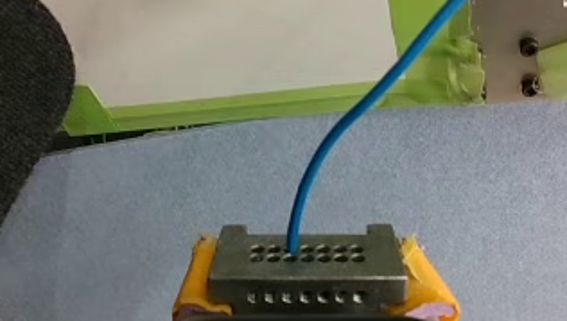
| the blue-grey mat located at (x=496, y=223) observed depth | 44.3 cm |
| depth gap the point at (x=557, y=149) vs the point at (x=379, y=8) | 7.9 cm |
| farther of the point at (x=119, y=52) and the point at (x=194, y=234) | the point at (x=194, y=234) |
